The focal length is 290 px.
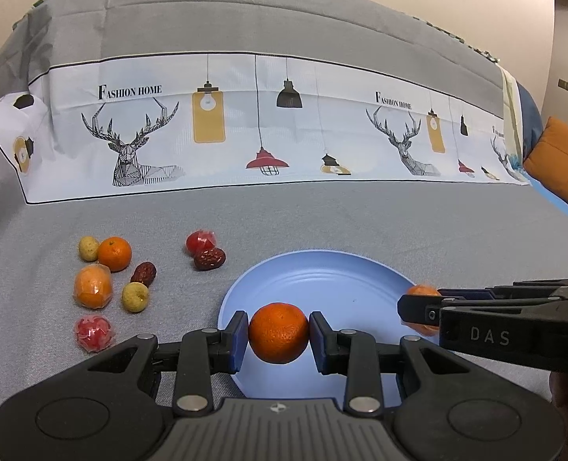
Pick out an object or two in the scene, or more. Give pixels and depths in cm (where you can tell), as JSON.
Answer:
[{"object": "white printed band", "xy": [249, 121]}, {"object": "grey bedspread", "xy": [368, 220], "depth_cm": 42.4}, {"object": "blue plate", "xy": [328, 275], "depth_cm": 29.7}]

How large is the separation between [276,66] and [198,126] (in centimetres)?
21.0

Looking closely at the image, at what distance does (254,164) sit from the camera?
20.60 inches

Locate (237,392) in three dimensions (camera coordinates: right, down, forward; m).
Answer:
(-0.032, 0.114, 0.183)

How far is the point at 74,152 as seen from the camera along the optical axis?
0.43 meters

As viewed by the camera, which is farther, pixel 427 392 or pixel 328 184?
pixel 328 184

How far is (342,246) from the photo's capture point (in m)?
0.36

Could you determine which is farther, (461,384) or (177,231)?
(177,231)

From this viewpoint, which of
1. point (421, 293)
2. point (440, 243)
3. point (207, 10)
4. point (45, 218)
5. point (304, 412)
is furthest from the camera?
point (207, 10)

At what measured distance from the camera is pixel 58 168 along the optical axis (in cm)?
41.0

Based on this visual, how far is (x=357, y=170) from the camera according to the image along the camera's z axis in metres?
0.58

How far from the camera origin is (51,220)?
0.31m

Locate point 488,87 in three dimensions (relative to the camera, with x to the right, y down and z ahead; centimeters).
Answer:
(77.5, -55.7, 81.6)

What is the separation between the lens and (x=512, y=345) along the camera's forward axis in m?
0.08

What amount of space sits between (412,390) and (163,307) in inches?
9.03

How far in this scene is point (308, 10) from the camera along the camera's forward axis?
53.5 centimetres

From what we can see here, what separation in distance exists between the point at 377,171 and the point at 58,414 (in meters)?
0.64

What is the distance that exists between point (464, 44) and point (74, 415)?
3.953 feet
